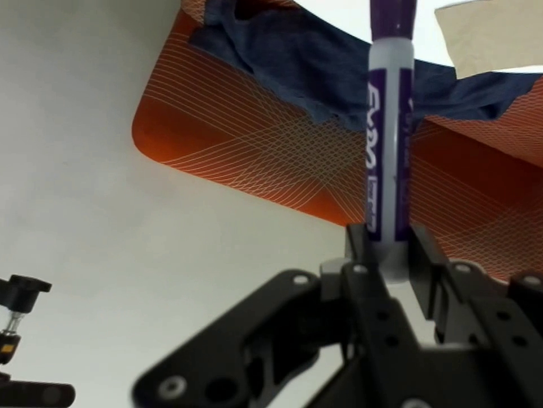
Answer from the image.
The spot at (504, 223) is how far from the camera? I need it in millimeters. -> 1152 millimeters.
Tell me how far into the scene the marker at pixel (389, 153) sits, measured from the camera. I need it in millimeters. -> 157 millimeters.
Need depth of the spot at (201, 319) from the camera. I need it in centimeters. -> 116.9 centimeters.
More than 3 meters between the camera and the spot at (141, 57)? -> No.
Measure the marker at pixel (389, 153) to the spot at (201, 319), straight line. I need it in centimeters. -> 109.3 centimeters.
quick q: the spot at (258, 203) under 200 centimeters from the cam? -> Yes.
